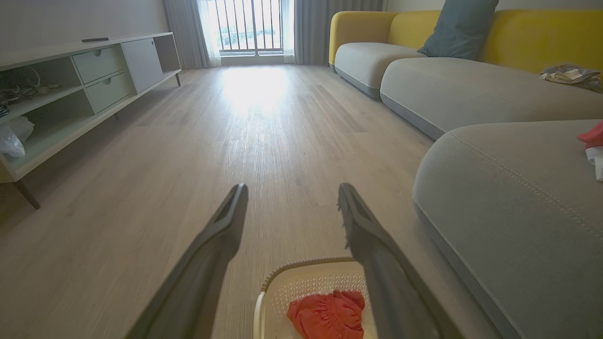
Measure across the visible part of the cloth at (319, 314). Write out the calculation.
Physical span ≈ 15.5 cm
Edge pixels: (287, 314), (361, 314)
Span in pixels = 361 − 287 = 74 px
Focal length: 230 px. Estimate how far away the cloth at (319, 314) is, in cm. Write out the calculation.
Distance = focal length × physical span / span in pixels = 230 × 15.5 / 74 = 48.2 cm
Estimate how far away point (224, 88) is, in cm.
214.6
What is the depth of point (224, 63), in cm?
311.9
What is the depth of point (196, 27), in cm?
274.3
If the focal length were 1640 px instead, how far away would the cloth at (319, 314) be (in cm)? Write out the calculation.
Distance = focal length × physical span / span in pixels = 1640 × 15.5 / 74 = 343.5 cm
